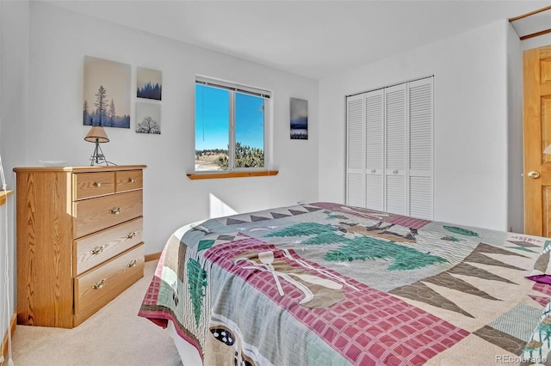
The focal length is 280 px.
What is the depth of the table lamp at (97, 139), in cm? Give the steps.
Endpoints: (96, 125), (106, 165)
Real size ≈ 34.7 cm
Size in pixels = sqrt((106 - 96)^2 + (165 - 125)^2) = 41 px
Distance = focal length * real size / size in pixels = 280 * 34.7 / 41 = 237.0 cm
